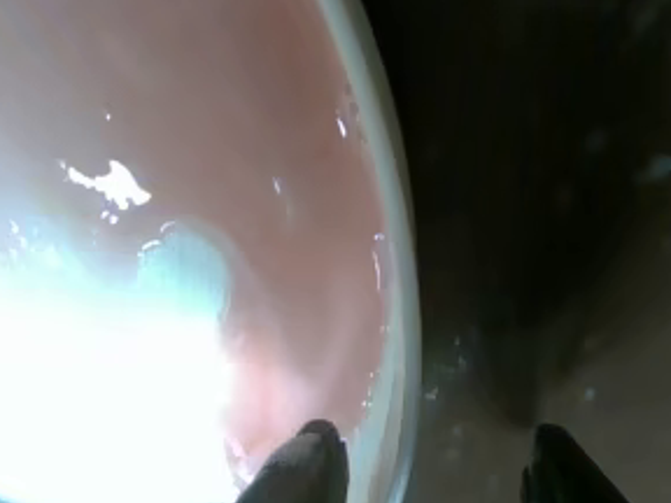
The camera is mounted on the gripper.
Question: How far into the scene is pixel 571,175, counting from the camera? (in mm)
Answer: 86 mm

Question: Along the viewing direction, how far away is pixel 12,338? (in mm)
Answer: 143 mm

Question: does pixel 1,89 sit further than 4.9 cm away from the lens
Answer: Yes

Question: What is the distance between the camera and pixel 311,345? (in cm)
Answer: 11.3 cm

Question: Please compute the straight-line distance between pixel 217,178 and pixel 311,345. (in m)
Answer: 0.028 m

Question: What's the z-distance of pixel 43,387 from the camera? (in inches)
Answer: 5.7 in

